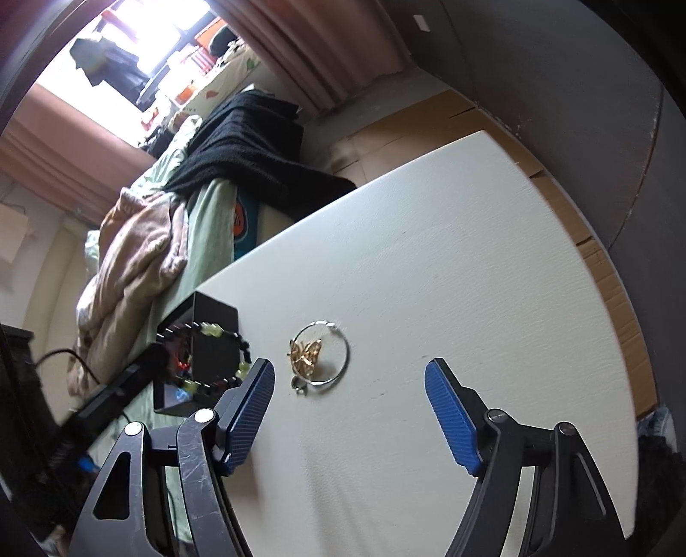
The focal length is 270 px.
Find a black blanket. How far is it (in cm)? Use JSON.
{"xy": [248, 140], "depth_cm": 67.5}
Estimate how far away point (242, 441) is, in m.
0.073
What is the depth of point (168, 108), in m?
1.349
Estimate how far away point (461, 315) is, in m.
0.158
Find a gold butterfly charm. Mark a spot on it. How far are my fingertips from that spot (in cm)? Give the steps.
Where the fingertips would meet: at (349, 367), depth ≈ 12.9 cm
Gold butterfly charm: at (303, 354), depth ≈ 20.4 cm
Forward = object depth − fingertip depth = 20.4 − 12.9 = 7.5 cm
Right of the fingertips ≈ -3.5 cm
Down from the fingertips ≈ 1.1 cm
Total distance = √(forward² + right² + down²) = √(7.5² + (-3.5)² + 1.1²) = 8.3 cm
